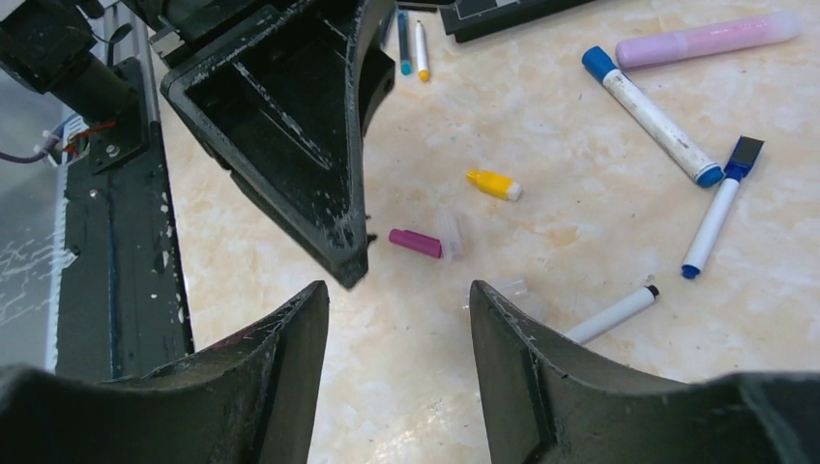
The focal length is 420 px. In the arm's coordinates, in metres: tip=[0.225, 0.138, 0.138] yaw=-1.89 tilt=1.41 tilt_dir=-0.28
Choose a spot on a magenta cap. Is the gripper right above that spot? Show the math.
Magenta cap: at (408, 239)
Where the gripper would land: (455, 372)
Offset right in the image ≈ -0.028 m
Offset up in the image ≈ 0.093 m
Image right, in the arm's axes = (cos(yaw), sin(yaw)) = (cos(-1.89), sin(-1.89)) = (-0.314, -0.949)
Image up, in the arm's axes = (-sin(yaw), cos(yaw)) = (0.949, -0.314)
Move = offset right · image right + offset up · image up = -0.028 · (-0.314, -0.949) + 0.093 · (0.949, -0.314) = (0.097, -0.003) m
Goal = tip + move = (0.225, 0.138) + (0.097, -0.003) = (0.322, 0.135) m
Distance to move = √(0.097² + (-0.003)²) = 0.097 m
Lined up (within 0.02 m)? 0.097 ≥ 0.02, so no
